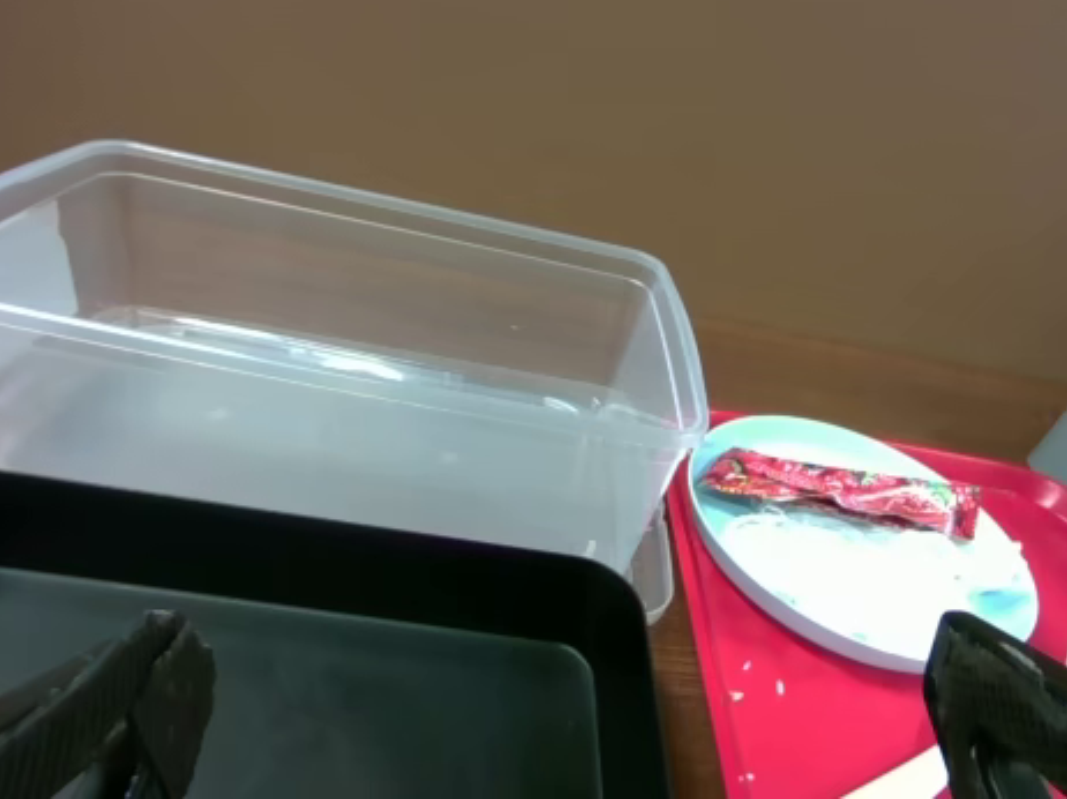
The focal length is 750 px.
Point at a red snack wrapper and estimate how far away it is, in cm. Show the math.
Pixel: (874, 497)
Opposite edges: (707, 469), (978, 514)
Size in the image = sqrt((978 - 707)^2 + (514 - 469)^2) = 275 px
True size: about 13.6 cm
Distance = focal length * true size / size in the image = 750 * 13.6 / 275 = 37.1 cm
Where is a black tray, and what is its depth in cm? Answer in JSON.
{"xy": [433, 659], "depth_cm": 28.9}
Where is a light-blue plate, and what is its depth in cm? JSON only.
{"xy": [823, 613], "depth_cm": 35.5}
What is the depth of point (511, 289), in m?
0.435
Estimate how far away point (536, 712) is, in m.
0.280
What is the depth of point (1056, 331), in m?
0.682
